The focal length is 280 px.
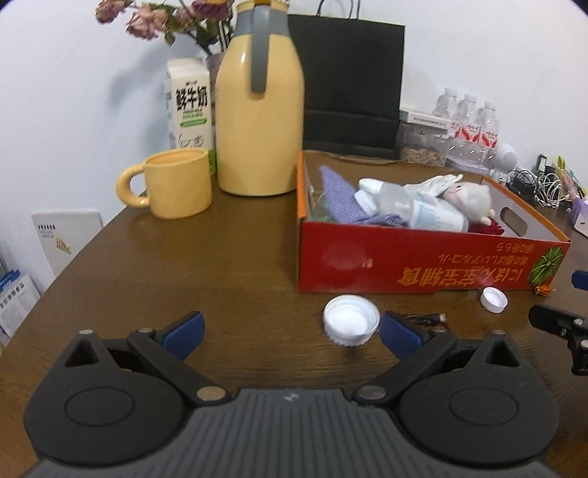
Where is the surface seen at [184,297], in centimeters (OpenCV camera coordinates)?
(-9.3, 4.5, 22.2)

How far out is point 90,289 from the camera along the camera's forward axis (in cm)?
21.9

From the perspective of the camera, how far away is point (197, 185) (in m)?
0.34

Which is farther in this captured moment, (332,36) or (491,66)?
(491,66)

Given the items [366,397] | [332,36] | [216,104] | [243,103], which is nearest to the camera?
[366,397]

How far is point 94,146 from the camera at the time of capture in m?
0.60

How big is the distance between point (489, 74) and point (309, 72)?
496mm

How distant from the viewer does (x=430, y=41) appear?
451 mm

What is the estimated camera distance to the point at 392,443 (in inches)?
1.62

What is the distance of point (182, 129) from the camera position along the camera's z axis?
16.79 inches

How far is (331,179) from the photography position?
0.889 feet

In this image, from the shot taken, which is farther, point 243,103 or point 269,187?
point 269,187

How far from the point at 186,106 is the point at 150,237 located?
0.837 feet

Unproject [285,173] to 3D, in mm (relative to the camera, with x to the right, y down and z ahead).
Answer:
(-10, -108, 401)

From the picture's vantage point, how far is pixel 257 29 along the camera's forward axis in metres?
0.25

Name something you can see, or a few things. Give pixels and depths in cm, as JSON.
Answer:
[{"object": "red cardboard box", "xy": [423, 272], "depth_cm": 21.5}, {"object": "small white cap", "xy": [493, 300], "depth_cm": 20.9}, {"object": "large white cap", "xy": [351, 325], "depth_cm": 18.6}, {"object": "purple cloth", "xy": [342, 202], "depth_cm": 25.4}, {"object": "yellow thermos", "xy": [259, 107], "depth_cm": 33.7}, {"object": "white plastic bottle", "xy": [423, 210], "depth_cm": 21.9}]

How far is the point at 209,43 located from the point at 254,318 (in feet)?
1.60

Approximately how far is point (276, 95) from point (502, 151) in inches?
23.54
